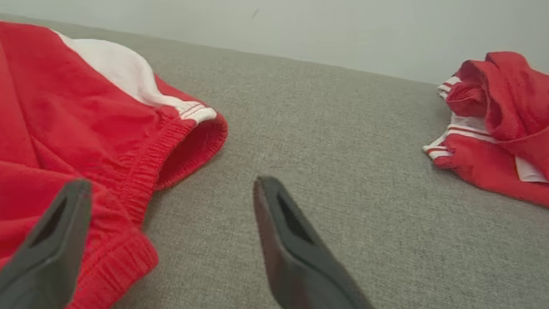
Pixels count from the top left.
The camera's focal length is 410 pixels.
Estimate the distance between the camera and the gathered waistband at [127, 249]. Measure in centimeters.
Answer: 13.6 cm
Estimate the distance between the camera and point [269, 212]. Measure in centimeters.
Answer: 9.6 cm
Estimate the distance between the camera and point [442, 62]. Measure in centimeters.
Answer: 56.8 cm
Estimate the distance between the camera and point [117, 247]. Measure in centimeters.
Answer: 13.5 cm
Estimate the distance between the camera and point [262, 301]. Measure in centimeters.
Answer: 18.7 cm
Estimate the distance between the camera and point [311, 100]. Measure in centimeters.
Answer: 34.5 cm
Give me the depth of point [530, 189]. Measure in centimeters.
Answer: 28.1 cm
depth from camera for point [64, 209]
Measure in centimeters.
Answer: 8.6 cm
